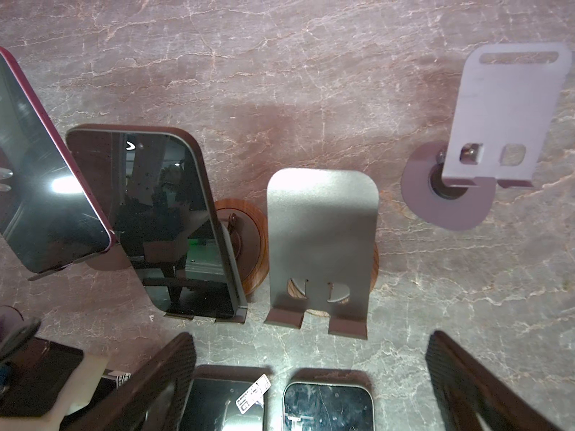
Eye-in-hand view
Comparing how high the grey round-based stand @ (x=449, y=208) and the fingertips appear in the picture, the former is higher.
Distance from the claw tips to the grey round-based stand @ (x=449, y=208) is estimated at 19.5 centimetres.
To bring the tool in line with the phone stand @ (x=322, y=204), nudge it right.
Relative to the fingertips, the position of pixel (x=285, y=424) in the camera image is lower.
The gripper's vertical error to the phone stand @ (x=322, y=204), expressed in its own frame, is 2.4 centimetres up.
